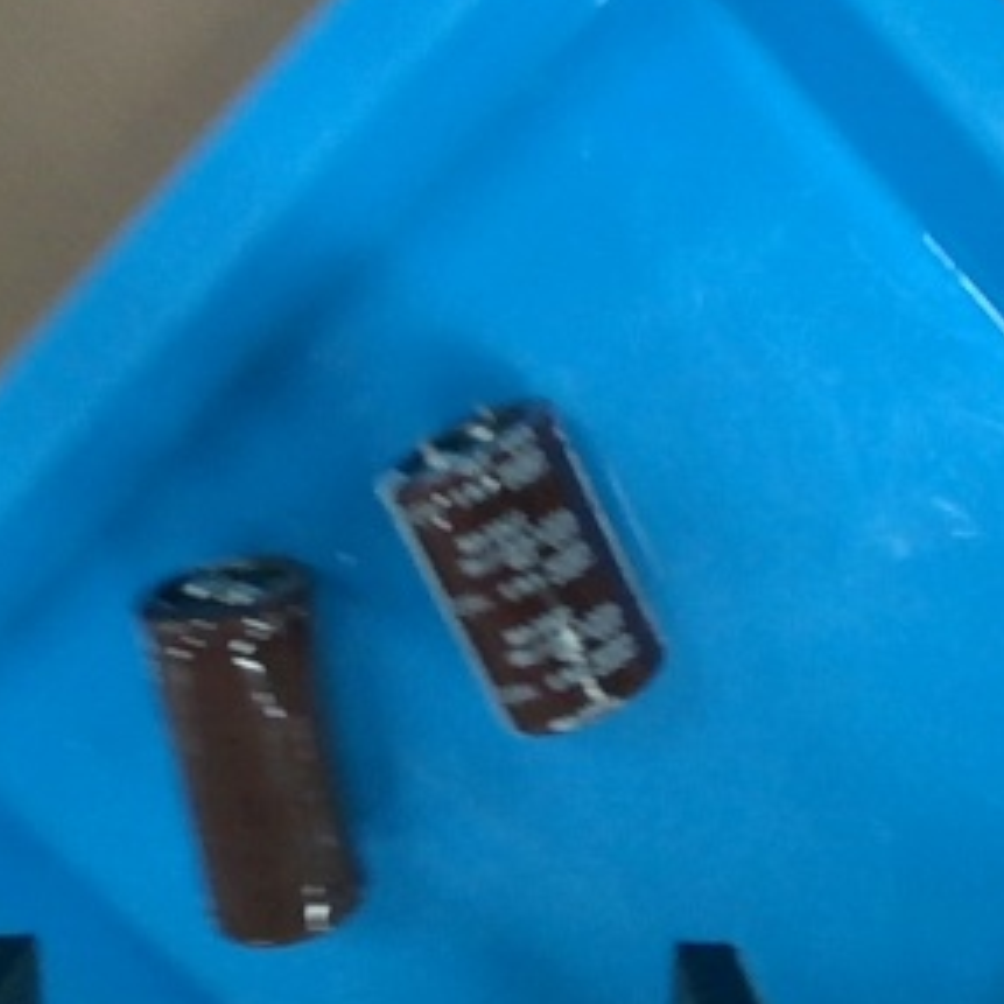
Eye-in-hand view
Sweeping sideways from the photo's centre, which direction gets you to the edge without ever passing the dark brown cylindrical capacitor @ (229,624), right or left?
right
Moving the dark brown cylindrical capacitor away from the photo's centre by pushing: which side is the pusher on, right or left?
right
